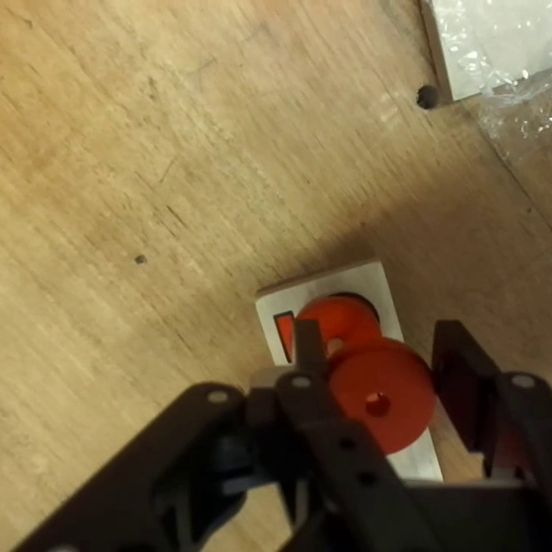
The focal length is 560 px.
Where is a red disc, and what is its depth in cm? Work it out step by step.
Pixel: (382, 392)
Endpoints: (345, 348), (426, 429)
Size in the image = √((426 - 345)² + (429 - 348)²) = 115 px
Actual size ≈ 3.2 cm
Depth = focal length × actual size / size in the image = 560 × 3.2 / 115 = 15.6 cm
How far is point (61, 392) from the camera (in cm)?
24.9
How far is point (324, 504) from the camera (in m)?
0.086
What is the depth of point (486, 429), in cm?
13.2
